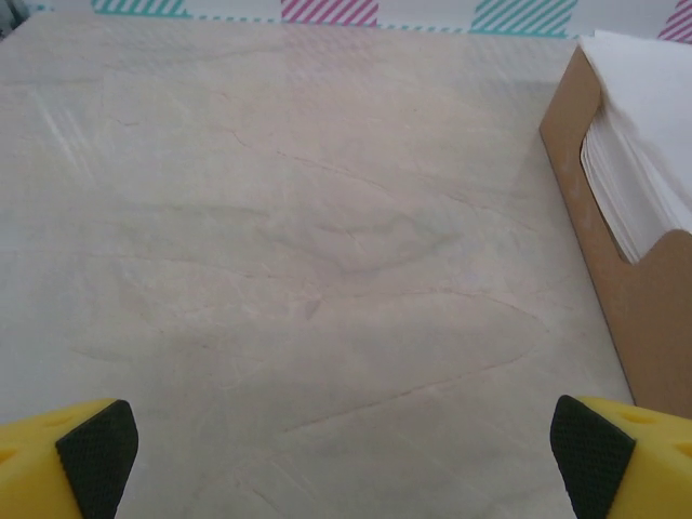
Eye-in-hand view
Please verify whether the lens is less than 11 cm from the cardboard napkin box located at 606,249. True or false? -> False.
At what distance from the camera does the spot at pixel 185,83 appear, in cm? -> It's roughly 29.5 cm from the lens.
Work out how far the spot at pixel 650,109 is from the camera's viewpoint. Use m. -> 0.183 m, roughly.
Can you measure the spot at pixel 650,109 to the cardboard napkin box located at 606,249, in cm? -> I'd say 6.3 cm.
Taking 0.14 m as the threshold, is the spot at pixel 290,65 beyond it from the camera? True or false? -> True.
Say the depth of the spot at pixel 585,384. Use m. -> Maybe 0.166 m.
